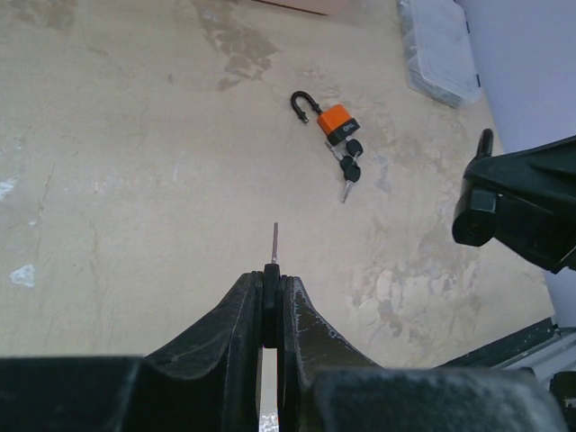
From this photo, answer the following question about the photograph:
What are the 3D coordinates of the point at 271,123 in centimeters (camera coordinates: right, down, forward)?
(-2.0, -10.9, 45.9)

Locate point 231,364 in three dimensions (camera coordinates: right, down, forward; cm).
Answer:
(-1.0, 2.7, 6.9)

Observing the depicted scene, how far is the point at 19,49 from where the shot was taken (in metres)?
0.338

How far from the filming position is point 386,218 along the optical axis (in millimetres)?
515

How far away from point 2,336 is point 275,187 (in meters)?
0.276

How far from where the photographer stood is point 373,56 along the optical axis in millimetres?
601

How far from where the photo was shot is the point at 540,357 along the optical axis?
605mm

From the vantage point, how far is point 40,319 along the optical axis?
292mm

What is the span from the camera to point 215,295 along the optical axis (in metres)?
0.367

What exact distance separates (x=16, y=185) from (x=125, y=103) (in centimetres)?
12.3

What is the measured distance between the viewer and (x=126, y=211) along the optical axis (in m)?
0.347

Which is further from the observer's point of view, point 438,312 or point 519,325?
point 519,325

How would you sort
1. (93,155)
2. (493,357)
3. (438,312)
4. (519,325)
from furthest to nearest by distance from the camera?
(519,325), (493,357), (438,312), (93,155)

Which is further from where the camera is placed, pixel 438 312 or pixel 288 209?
pixel 438 312

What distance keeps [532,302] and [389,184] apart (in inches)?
13.77

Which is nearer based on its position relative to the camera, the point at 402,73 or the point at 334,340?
the point at 334,340

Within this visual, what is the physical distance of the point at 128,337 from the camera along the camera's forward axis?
0.320 m

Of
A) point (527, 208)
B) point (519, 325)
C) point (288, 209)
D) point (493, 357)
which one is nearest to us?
point (527, 208)

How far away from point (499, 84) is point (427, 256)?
1.552ft

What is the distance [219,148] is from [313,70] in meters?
0.197

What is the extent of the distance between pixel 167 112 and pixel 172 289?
0.581 ft

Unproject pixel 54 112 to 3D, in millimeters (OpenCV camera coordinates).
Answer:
(-204, -90, 338)

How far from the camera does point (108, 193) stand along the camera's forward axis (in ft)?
1.125
